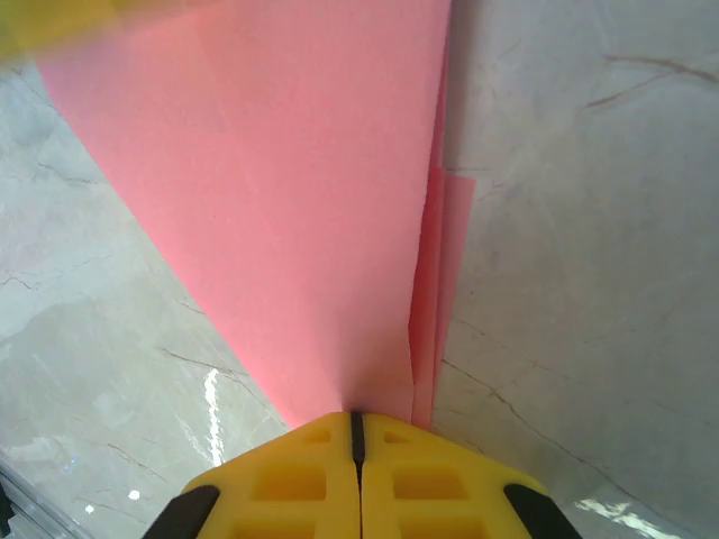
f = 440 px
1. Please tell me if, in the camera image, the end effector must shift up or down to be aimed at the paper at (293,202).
up
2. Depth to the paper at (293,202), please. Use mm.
78
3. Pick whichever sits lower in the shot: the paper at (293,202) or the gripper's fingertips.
the gripper's fingertips
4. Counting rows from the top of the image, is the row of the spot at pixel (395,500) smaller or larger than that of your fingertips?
larger
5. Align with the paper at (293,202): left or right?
left
